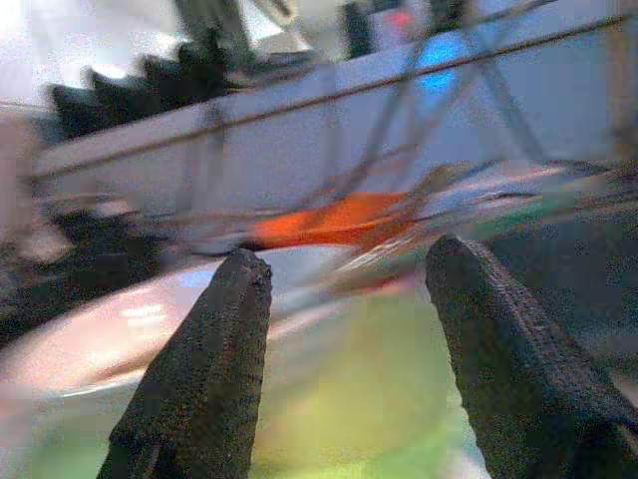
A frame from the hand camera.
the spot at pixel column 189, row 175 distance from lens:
609 millimetres
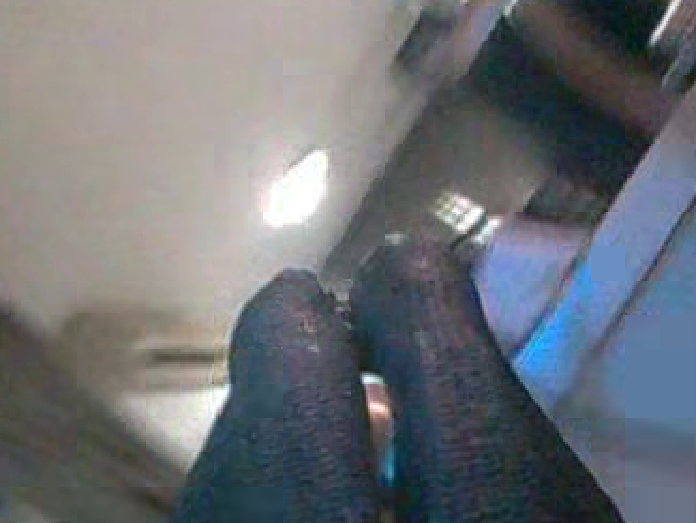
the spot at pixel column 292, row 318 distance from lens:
82 millimetres
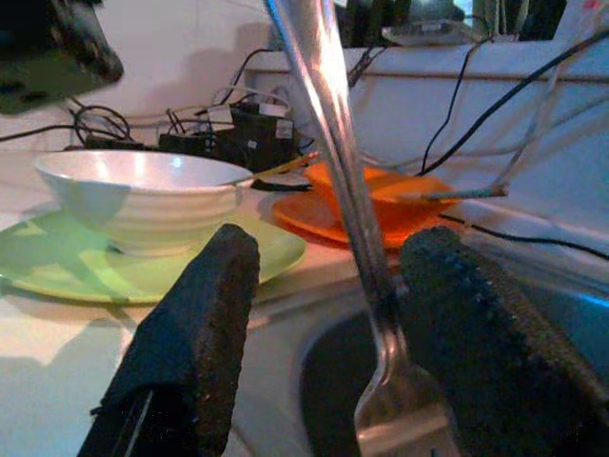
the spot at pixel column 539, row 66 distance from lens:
423 millimetres
